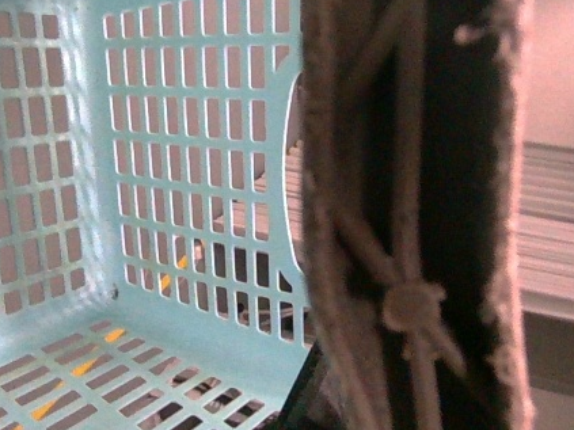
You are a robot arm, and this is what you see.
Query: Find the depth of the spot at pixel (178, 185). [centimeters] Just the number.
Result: 32.9
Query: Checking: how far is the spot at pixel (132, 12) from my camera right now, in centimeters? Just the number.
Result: 30.5
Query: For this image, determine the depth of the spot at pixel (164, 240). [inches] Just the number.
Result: 13.8
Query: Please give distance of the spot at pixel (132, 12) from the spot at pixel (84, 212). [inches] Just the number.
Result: 5.3
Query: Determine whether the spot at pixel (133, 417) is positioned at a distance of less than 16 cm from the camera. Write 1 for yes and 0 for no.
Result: 0
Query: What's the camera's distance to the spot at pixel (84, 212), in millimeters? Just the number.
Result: 364
